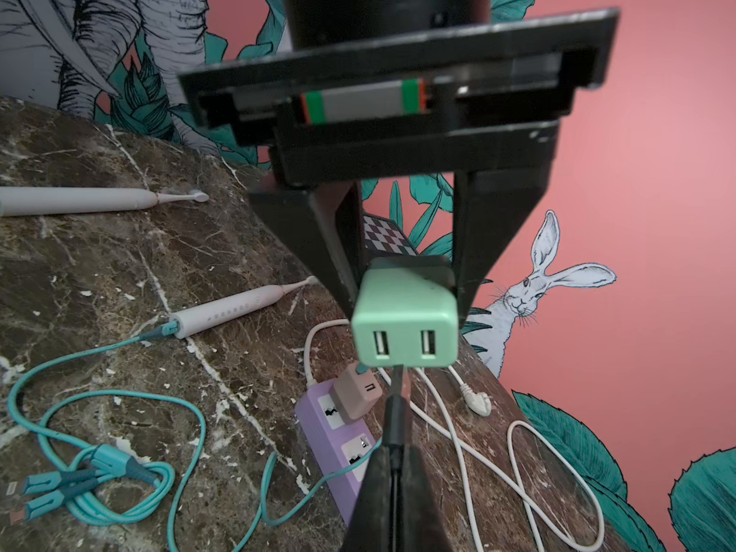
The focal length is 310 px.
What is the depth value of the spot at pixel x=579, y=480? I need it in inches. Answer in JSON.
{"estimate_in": 19.6}
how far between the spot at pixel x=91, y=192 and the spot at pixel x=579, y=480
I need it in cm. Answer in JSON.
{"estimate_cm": 79.1}
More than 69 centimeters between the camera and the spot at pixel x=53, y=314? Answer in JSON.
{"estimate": false}
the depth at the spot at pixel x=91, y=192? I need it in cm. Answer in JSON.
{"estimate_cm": 35.4}
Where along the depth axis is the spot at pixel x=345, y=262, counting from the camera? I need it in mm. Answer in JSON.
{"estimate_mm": 110}
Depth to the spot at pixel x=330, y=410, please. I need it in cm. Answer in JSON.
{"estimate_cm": 31.5}
